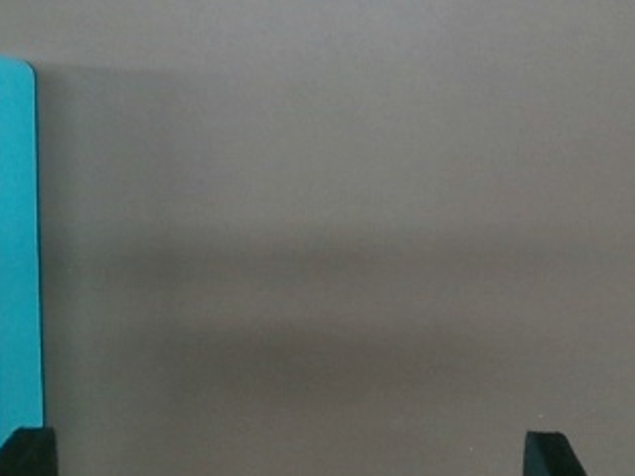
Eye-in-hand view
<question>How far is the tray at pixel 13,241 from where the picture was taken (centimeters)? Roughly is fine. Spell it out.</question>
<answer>Fifty-two centimetres.</answer>
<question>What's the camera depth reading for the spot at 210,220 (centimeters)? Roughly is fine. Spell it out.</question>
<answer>Fifty-eight centimetres.</answer>
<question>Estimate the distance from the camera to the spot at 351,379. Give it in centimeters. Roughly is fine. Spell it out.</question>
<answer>Sixty centimetres.</answer>
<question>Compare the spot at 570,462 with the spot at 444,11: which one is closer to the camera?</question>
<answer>The spot at 570,462.</answer>
